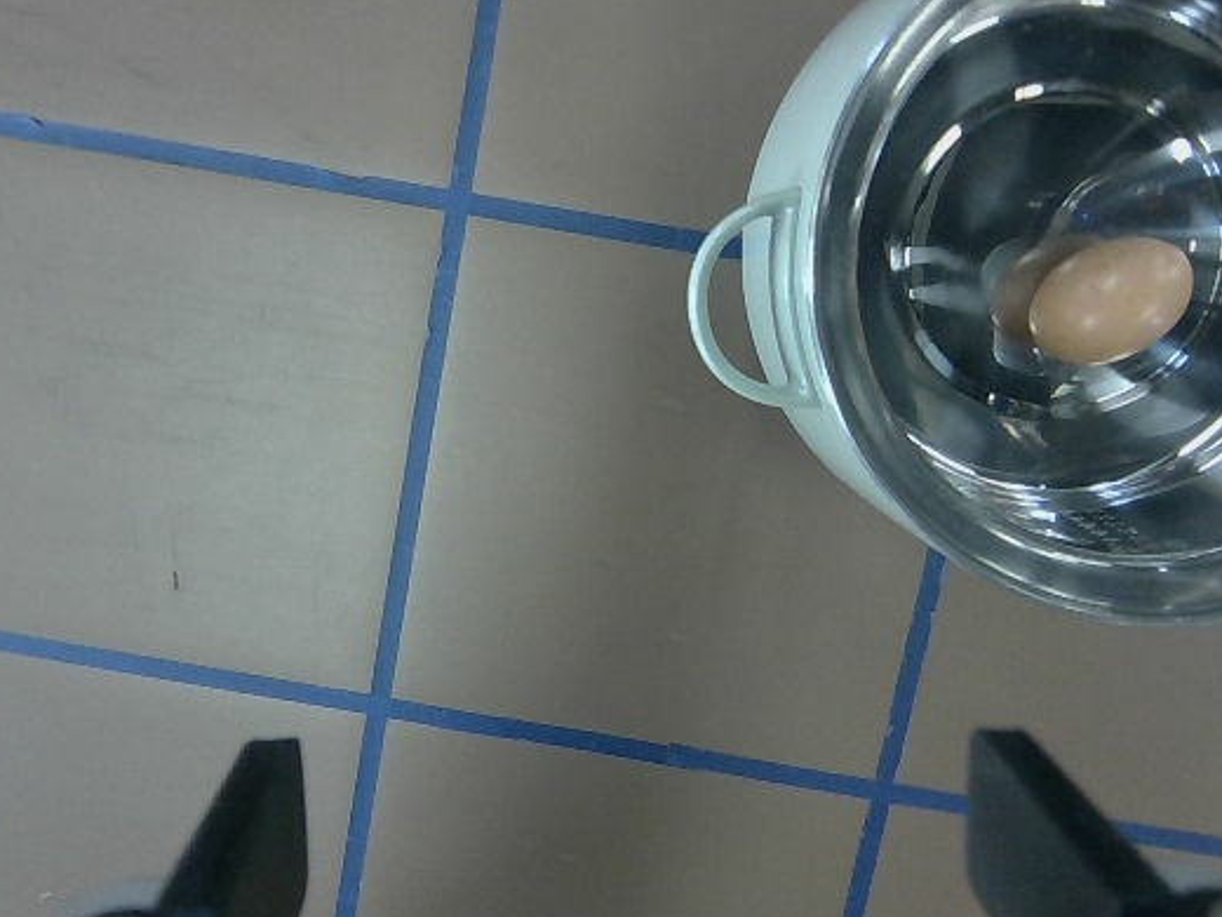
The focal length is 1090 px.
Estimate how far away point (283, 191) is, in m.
0.485
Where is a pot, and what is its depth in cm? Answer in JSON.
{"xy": [1056, 99], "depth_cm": 41.8}
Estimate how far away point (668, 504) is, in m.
0.498
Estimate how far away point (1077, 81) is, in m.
0.412
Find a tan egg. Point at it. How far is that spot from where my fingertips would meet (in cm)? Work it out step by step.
Where the fingertips would meet: at (626, 758), depth ~ 16.0 cm
Tan egg: at (1112, 295), depth ~ 39.8 cm
Forward = object depth - fingertip depth = 39.8 - 16.0 = 23.8 cm
Right of the fingertips ~ 19.6 cm
Down from the fingertips ~ -8.3 cm
Straight-line distance = sqrt(forward**2 + right**2 + down**2) = sqrt(23.8**2 + 19.6**2 + (-8.3)**2) = 31.9 cm
